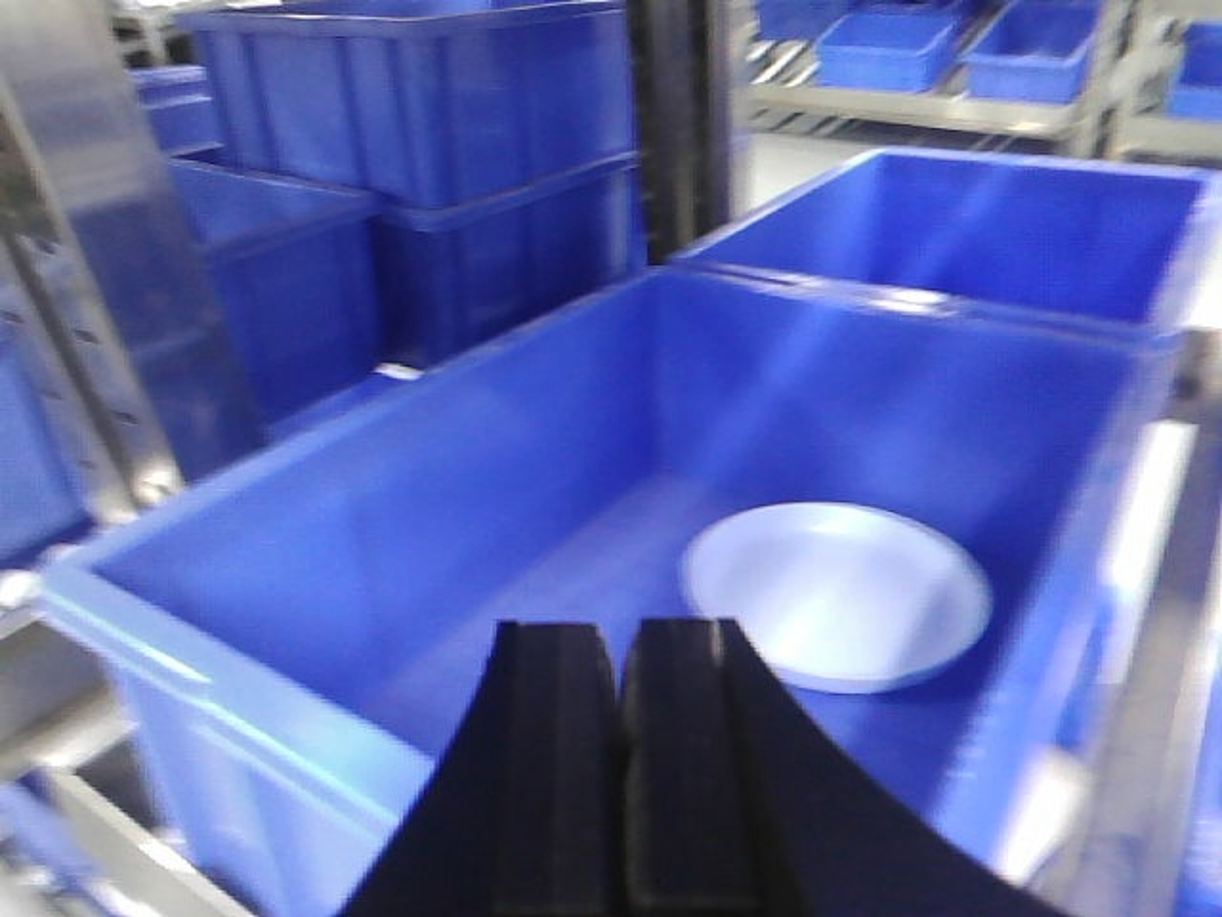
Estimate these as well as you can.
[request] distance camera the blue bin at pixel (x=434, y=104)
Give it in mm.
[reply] 799 millimeters
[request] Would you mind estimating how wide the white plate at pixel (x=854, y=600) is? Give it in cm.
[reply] 18.1 centimeters
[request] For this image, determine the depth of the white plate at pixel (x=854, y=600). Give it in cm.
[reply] 58.6 centimeters
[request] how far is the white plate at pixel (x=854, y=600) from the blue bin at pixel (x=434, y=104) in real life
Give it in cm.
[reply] 53.1 centimeters
